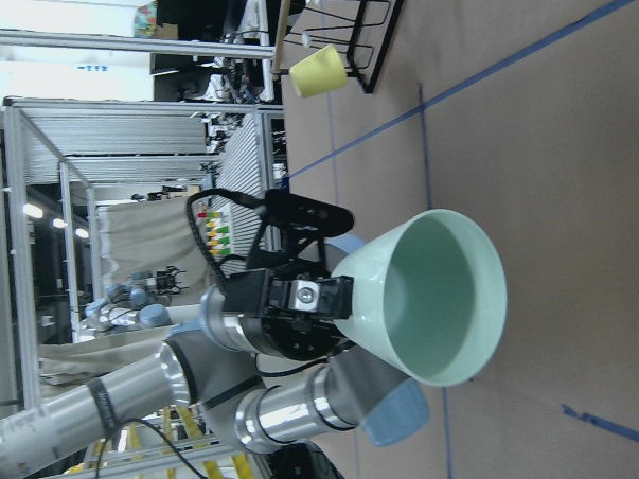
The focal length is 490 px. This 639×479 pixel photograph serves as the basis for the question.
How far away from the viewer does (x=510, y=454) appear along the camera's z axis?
62.6 centimetres

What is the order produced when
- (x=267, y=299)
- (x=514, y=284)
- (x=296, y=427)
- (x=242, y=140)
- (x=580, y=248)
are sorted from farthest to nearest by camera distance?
(x=242, y=140)
(x=514, y=284)
(x=296, y=427)
(x=580, y=248)
(x=267, y=299)

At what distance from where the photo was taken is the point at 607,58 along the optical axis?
44.8 cm

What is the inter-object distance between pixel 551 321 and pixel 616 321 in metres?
0.083

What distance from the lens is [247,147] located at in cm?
230.3

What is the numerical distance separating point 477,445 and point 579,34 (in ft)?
1.766

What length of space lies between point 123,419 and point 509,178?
1.801ft

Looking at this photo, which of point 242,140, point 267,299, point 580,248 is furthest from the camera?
point 242,140

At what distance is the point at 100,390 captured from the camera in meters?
0.598

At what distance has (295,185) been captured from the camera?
57.81 inches

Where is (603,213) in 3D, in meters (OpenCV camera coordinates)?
(0.273, -0.025, 0.467)

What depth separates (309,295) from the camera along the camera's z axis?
1.125ft

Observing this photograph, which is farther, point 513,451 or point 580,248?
point 513,451

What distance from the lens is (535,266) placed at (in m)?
0.558

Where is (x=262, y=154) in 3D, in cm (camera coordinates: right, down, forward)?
(-25.2, -37.6, 215.4)

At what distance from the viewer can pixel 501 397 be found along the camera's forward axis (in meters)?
0.634

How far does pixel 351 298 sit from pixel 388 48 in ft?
2.114

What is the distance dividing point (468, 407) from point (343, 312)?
1.514 ft

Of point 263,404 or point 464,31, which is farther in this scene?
point 464,31

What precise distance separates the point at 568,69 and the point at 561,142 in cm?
7.3

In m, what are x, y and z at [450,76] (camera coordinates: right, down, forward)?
(0.185, -0.229, 0.685)

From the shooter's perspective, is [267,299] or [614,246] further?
[614,246]

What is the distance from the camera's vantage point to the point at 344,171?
1085mm
